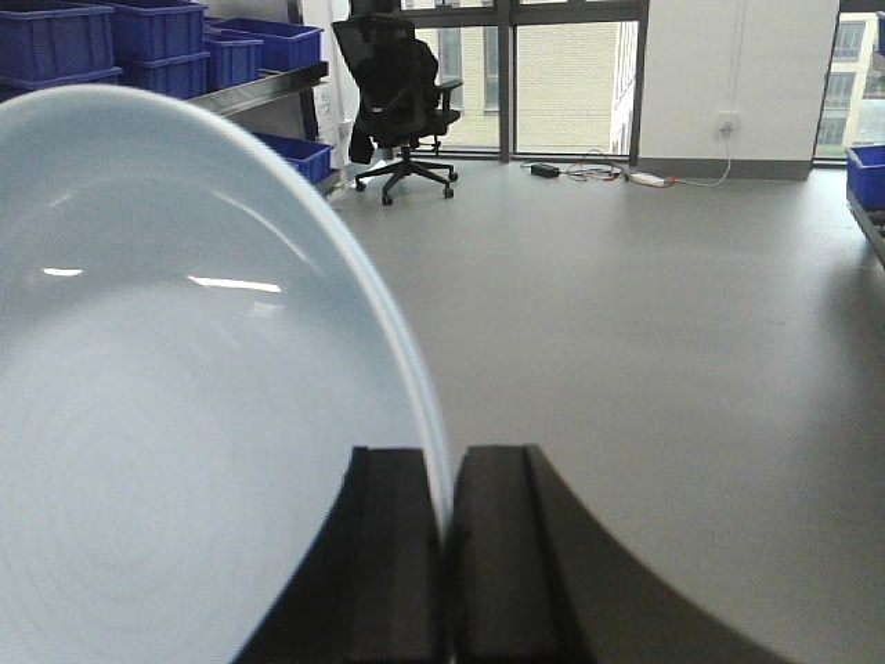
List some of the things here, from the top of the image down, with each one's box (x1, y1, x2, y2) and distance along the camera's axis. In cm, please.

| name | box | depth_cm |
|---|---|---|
| blue plastic bin | [0, 0, 115, 84] | 175.3 |
| blue plastic bin | [98, 0, 206, 64] | 214.0 |
| blue plastic bin | [210, 18, 322, 71] | 306.5 |
| blue plastic bin | [205, 33, 263, 90] | 264.0 |
| blue plastic bin | [120, 51, 209, 100] | 234.8 |

